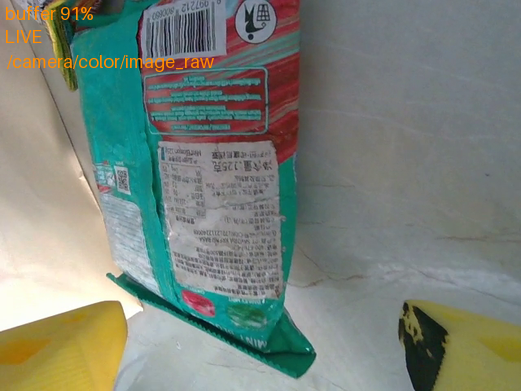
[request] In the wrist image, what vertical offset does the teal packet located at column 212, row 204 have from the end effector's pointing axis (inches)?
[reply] About 0.8 inches up.
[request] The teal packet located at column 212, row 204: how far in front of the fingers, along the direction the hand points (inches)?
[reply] 1.2 inches more.
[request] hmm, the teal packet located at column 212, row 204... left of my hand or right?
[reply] The answer is left.
